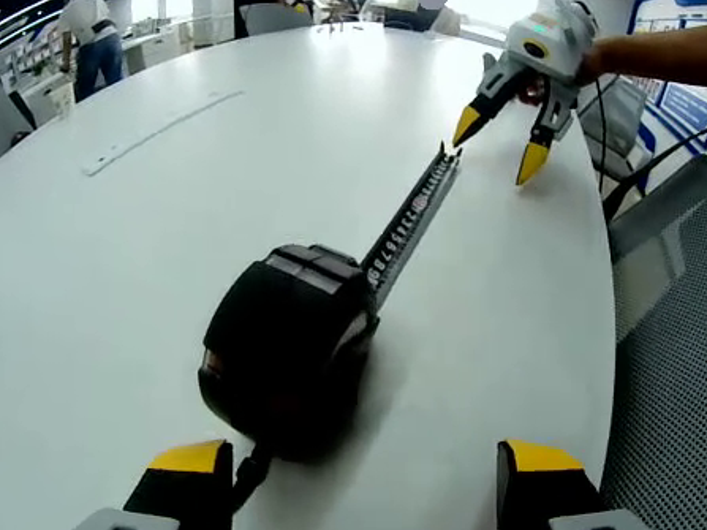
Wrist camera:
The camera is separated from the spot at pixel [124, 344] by 18 centimeters.
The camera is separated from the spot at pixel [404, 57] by 82 centimeters.
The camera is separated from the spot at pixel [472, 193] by 32 centimeters.
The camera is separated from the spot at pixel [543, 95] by 31 centimeters.
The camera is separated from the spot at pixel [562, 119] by 28 centimeters.
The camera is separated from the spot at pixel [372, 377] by 18 centimeters.
